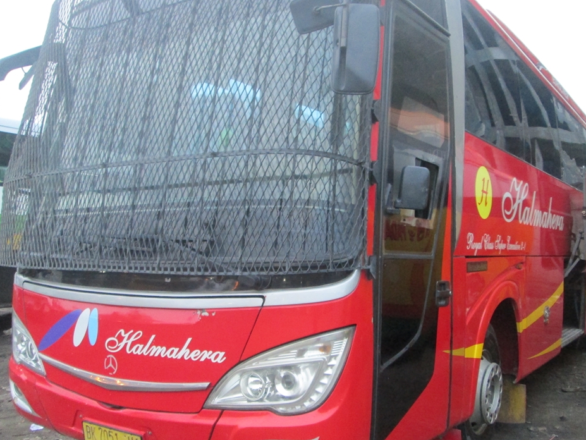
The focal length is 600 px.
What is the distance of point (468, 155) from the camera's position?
3.60m

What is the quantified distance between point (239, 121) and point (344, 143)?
498mm

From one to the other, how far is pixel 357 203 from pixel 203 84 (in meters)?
0.98

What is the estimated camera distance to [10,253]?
11.1ft

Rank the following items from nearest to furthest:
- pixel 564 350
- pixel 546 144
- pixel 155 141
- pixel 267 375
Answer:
pixel 267 375
pixel 155 141
pixel 546 144
pixel 564 350

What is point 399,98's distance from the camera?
2.86 metres

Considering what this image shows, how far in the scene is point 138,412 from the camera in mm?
2650

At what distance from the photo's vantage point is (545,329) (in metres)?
5.03

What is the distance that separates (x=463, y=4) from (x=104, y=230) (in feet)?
8.72

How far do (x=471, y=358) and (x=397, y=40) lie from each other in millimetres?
1920

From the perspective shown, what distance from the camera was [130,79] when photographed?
3.13 m

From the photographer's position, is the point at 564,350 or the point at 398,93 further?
the point at 564,350

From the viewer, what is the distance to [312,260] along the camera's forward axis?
2441 millimetres

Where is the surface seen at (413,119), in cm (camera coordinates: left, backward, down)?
(-61, -299, -51)

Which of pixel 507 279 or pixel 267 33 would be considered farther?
pixel 507 279

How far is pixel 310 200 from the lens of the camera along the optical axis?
2489mm

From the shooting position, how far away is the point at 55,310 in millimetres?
3048

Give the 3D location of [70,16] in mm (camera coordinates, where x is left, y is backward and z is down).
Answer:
(1324, -3569, -1211)

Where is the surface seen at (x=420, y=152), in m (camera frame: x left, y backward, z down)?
(-0.65, -3.02, -0.34)

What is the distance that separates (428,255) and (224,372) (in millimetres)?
1231

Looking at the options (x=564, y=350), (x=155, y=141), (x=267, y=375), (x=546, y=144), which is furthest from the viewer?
(x=564, y=350)

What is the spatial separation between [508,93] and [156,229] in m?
3.15

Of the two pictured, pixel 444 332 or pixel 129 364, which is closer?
pixel 129 364
